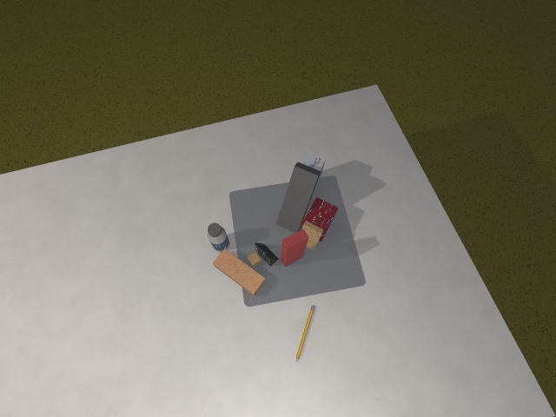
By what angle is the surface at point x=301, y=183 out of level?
About 58 degrees.

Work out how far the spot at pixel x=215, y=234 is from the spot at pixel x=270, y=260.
About 5.5 in.

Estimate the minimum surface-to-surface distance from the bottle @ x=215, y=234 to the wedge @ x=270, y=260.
About 2.7 in.

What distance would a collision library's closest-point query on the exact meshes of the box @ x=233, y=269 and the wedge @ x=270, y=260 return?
About 1.4 in.

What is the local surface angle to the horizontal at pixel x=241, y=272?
About 0 degrees.

